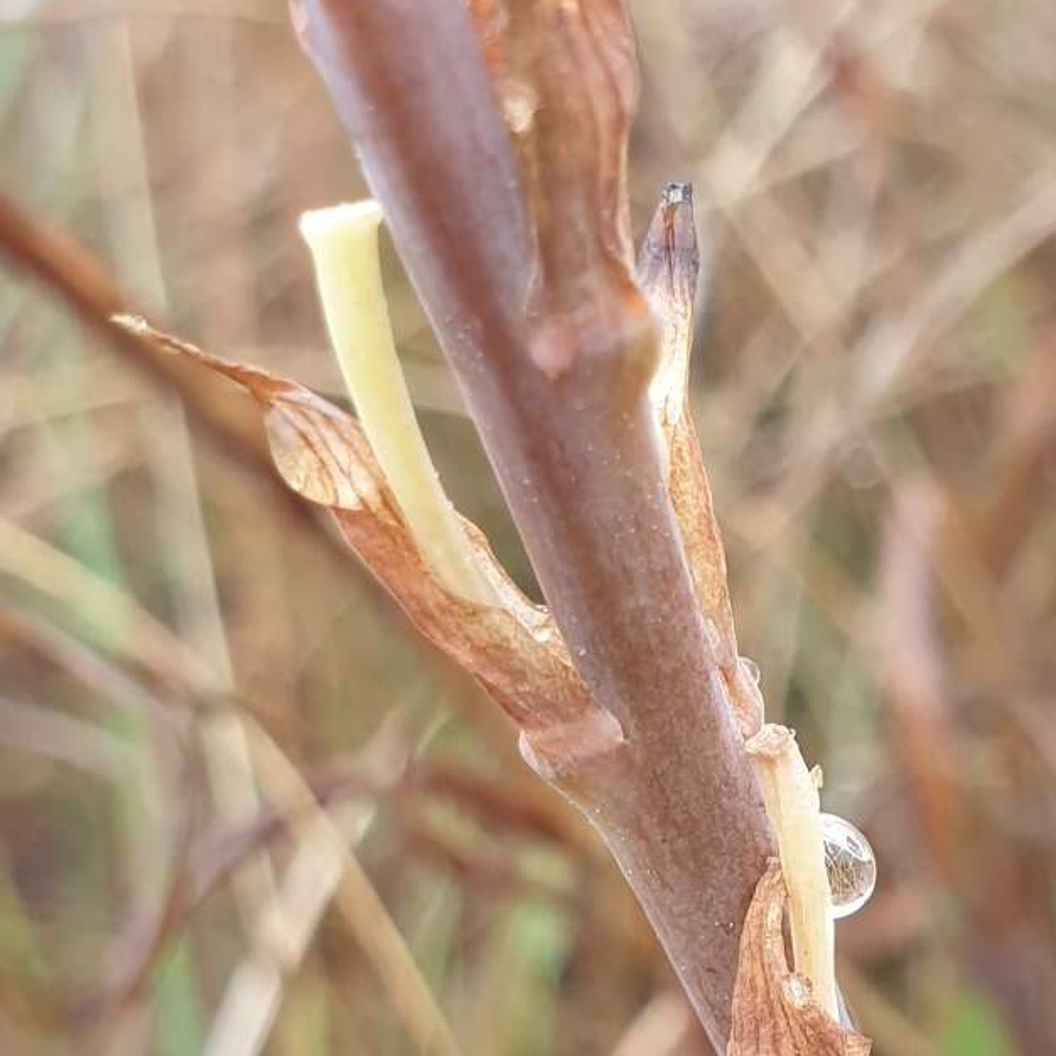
Measured along its longest side, the pale yellow stem at pixel <387, 387> is about 0.017 m.
The distance from the withered leaf at pixel <574, 86> to the pale yellow stem at pixel <387, 387> is 0.017 m.
